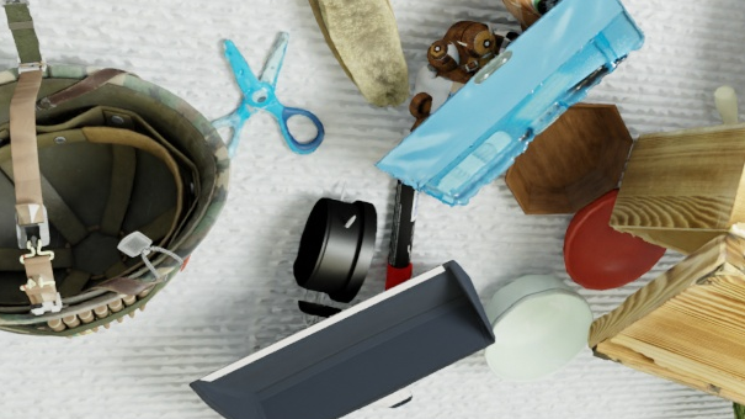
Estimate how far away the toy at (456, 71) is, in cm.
94.9
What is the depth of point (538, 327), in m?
1.10
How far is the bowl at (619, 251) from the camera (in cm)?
113.5
